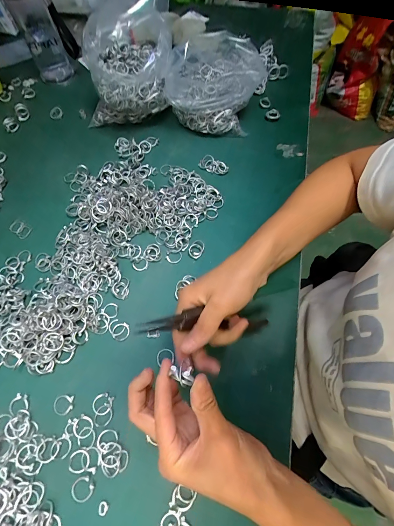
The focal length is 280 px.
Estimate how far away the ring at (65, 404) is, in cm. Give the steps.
Endpoints: (64, 395), (64, 416)
Physical span ≈ 2.4 cm
Apparent span = 416 - 395 = 21 px
Distance = focal length * physical span / apparent span = 280 * 2.4 / 21 = 32.0 cm
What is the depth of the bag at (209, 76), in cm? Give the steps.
Endpoints: (215, 31), (215, 135)
Physical span ≈ 18.6 cm
Apparent span = 135 - 31 = 104 px
Distance = focal length * physical span / apparent span = 280 * 18.6 / 104 = 50.1 cm
